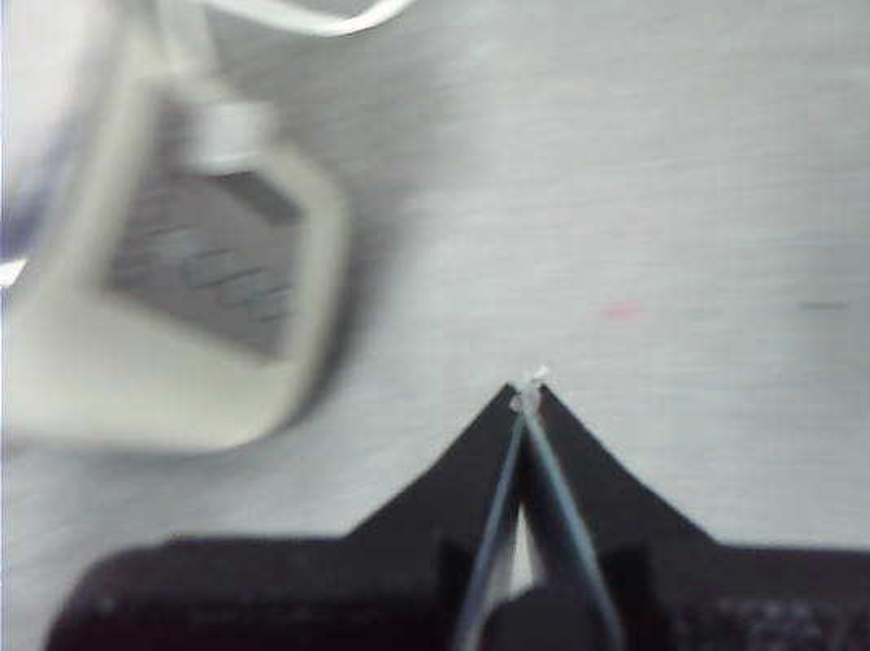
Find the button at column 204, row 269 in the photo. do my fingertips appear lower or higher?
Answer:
The fingertips are lower in the photo.
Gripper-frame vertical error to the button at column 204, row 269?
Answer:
You'd move 35mm down.
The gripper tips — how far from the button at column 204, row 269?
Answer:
It measures 209mm.
